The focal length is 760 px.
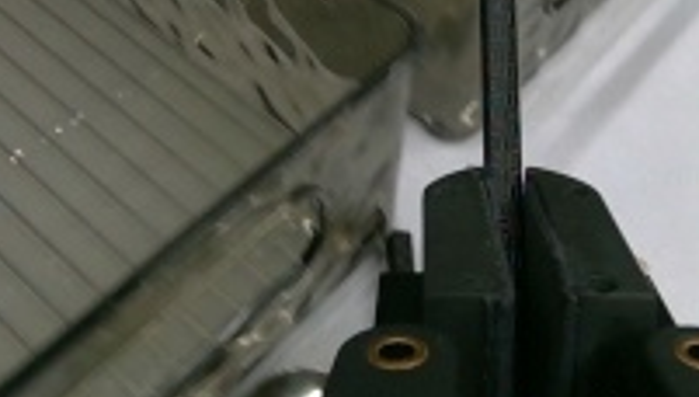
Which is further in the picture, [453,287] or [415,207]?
[415,207]

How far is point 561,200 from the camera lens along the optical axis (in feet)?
0.308

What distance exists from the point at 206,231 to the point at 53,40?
14.9cm

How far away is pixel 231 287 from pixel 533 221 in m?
0.080

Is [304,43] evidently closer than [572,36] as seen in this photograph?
Yes

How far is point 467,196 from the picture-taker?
0.097 m

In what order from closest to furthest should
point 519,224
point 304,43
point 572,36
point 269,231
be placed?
point 519,224 < point 269,231 < point 304,43 < point 572,36

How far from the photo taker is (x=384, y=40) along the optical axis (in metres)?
0.163

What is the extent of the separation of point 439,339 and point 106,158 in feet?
0.573

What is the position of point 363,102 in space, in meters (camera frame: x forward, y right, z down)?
(0.147, 0.003, -0.019)

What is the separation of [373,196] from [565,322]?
4.40 inches

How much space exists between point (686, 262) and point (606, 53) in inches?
3.17

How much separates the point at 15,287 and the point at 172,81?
76mm

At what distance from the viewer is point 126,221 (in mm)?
216

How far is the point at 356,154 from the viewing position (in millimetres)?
160

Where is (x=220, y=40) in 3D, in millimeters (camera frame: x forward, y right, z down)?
(225, -37, -46)

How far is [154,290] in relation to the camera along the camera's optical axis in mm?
128

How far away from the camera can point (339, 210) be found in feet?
0.567

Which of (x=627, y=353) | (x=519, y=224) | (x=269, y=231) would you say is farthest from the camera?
(x=269, y=231)

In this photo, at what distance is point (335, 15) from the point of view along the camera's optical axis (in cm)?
17.2

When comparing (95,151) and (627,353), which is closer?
(627,353)

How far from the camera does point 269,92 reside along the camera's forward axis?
223mm

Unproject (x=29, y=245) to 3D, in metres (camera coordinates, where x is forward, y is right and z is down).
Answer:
(0.212, -0.084, 0.012)
